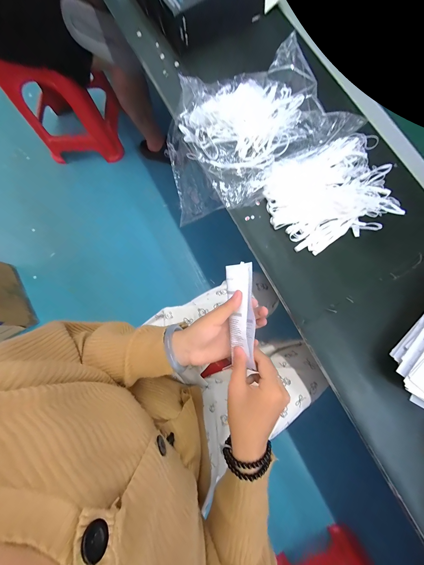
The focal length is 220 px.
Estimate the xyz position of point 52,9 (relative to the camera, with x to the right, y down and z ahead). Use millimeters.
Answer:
(-562, -963, 757)

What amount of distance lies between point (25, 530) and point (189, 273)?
131.3 centimetres

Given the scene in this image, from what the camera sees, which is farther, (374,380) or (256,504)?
(374,380)

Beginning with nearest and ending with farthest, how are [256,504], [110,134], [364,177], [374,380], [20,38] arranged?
[256,504]
[374,380]
[364,177]
[20,38]
[110,134]

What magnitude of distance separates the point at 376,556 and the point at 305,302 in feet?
4.040

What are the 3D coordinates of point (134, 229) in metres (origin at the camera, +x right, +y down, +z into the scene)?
(-0.505, -0.345, 1.408)

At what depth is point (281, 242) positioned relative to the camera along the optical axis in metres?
0.367

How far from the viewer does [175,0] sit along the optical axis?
386 millimetres

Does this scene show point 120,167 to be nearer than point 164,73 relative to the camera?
No

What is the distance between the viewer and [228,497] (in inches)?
11.17

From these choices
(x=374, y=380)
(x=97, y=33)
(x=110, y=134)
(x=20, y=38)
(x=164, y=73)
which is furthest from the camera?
(x=110, y=134)

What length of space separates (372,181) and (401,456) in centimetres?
42.4

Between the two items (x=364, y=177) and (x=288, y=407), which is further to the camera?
(x=288, y=407)

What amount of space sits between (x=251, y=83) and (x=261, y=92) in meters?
0.026

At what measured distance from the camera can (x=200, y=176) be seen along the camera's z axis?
0.404 meters

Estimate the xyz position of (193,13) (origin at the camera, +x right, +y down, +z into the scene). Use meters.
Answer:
(-0.035, -0.495, 0.396)

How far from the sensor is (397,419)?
0.319 meters

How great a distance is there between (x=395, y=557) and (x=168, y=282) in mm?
1542

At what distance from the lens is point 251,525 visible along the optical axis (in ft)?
0.870

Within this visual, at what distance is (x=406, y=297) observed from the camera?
0.328 m

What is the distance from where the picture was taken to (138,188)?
4.411 ft

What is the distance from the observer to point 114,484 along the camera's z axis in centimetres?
19.7

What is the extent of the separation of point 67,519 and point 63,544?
0.041 ft
